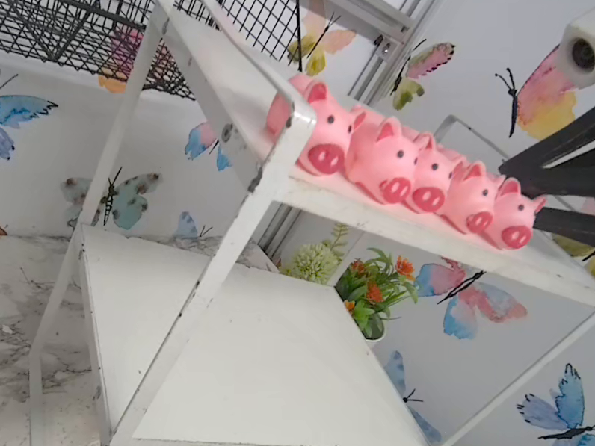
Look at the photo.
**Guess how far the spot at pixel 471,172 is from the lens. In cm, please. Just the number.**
27.5

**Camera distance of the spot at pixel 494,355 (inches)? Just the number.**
30.0

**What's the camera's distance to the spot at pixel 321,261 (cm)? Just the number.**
61.5

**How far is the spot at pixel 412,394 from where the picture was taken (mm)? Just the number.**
824

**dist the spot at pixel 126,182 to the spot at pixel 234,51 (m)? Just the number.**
0.381

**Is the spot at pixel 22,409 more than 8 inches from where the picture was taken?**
yes

